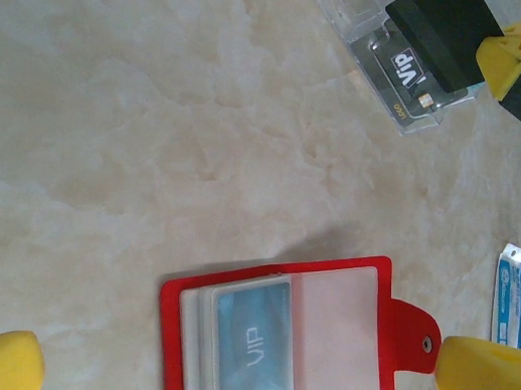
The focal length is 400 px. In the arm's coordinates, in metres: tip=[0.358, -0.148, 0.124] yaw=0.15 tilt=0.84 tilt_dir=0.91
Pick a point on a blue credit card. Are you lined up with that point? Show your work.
Blue credit card: pixel (254, 317)
Going straight down, the gripper lands at: (86, 300)
Offset right in the image ≈ 0.087 m
Offset up in the image ≈ -0.014 m
Image right, in the arm's axes = (cos(yaw), sin(yaw)) = (cos(0.15), sin(0.15)) = (0.989, 0.149)
Image up, in the arm's axes = (-sin(yaw), cos(yaw)) = (-0.149, 0.989)
Move = offset right × image right + offset up × image up = 0.087 × (0.989, 0.149) + (-0.014) × (-0.149, 0.989) = (0.088, -0.001) m
New position = tip + move = (0.358, -0.148) + (0.088, -0.001) = (0.446, -0.149) m
Length of the move = √(0.088² + (-0.001)²) = 0.088 m
Lined up (within 0.02 m)? 0.088 ≥ 0.02, so no
